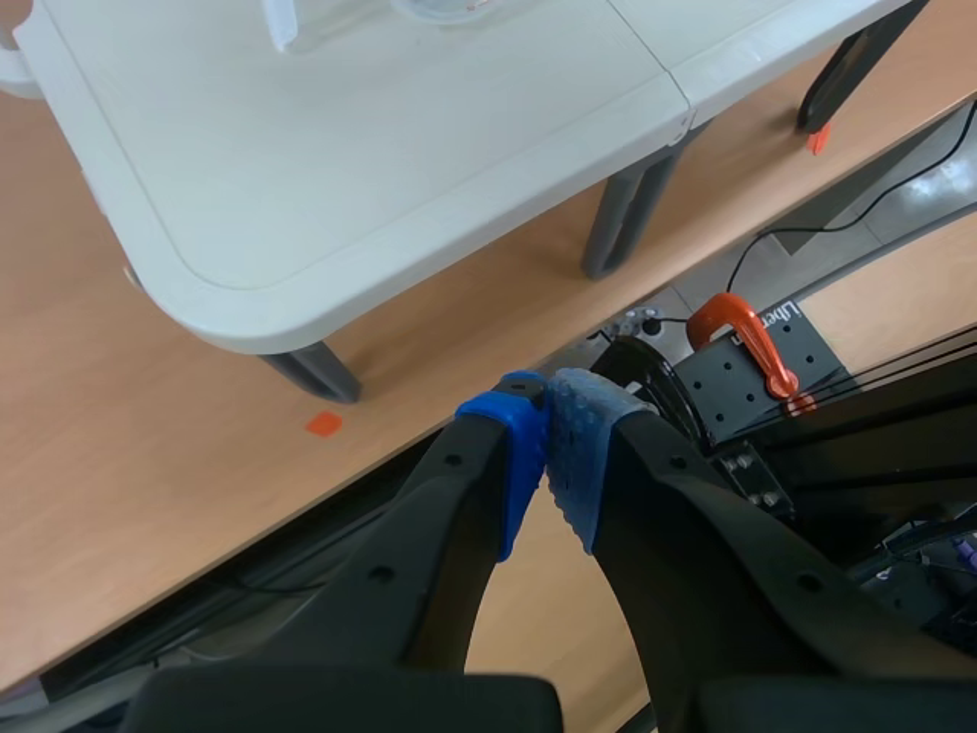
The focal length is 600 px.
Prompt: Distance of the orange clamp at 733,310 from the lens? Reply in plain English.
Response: It's about 476 mm away.

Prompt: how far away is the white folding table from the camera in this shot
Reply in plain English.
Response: It's roughly 282 mm from the lens.

